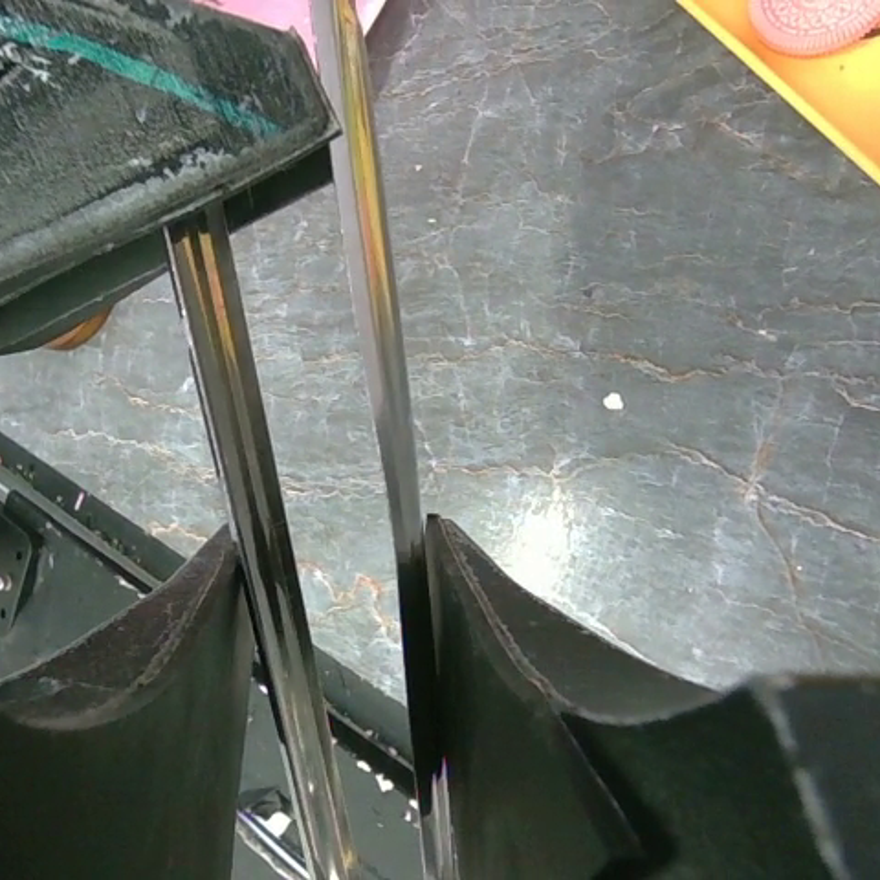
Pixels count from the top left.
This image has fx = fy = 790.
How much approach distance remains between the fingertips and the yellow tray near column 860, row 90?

6.4 inches

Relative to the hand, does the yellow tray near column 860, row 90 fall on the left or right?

right

